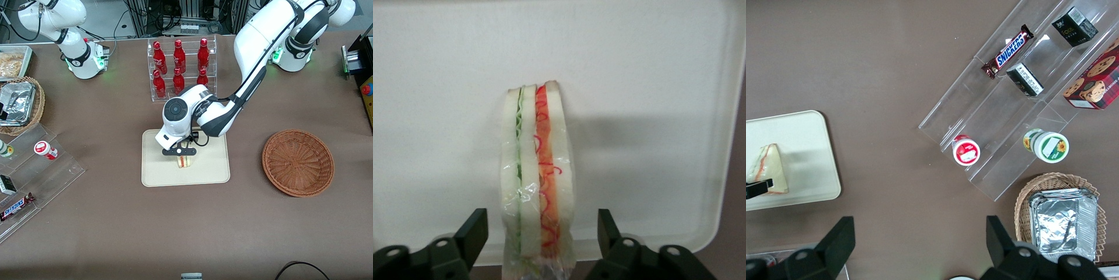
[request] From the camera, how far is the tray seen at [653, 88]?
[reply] approximately 20.8 centimetres
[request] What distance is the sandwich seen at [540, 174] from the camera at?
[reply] approximately 15.0 centimetres
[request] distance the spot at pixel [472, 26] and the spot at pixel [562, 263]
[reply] approximately 19.9 centimetres
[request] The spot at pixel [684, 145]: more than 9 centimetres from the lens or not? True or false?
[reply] true
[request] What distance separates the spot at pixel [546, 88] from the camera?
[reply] approximately 19.7 centimetres
